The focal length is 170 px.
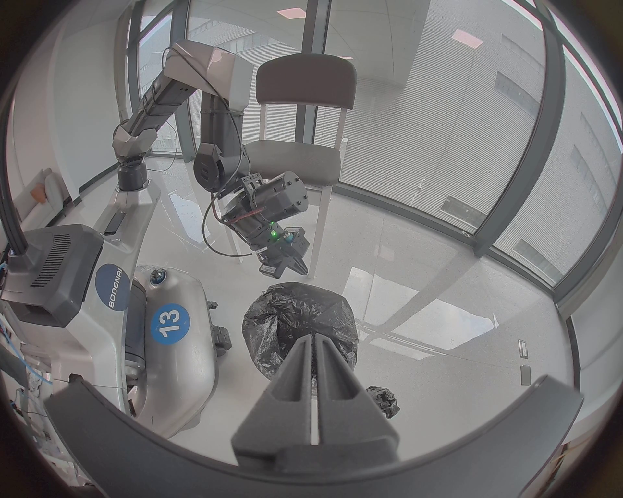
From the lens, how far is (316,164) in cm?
43.6

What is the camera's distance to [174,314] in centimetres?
28.4

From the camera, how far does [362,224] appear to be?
99.0 cm

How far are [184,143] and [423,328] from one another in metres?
2.46

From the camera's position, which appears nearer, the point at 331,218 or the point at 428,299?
the point at 428,299

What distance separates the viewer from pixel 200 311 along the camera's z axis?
1.040 feet

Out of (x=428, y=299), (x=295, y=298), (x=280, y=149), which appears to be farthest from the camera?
(x=428, y=299)

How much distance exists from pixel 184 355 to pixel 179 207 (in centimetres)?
106.2

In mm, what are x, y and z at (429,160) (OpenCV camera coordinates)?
(767, -568, 863)

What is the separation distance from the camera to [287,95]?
1.639ft

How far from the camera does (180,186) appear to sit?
112.9 cm

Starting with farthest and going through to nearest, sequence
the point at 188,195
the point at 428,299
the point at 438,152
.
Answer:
the point at 188,195 > the point at 438,152 > the point at 428,299

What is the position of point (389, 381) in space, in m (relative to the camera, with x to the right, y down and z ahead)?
(0.267, 0.445, 0.439)

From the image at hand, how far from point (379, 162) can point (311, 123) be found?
1.743 feet

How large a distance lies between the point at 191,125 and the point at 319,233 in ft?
6.37

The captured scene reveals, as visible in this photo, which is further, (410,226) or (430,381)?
(410,226)

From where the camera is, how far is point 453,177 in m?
0.85

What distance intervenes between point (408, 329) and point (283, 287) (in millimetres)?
544

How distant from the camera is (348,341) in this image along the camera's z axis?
0.32m

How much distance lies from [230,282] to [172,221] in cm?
63.7

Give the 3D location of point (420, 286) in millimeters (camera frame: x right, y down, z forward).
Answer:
(533, 182, 716)

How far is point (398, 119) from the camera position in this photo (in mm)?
787

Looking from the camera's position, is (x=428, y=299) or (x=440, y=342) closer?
(x=440, y=342)
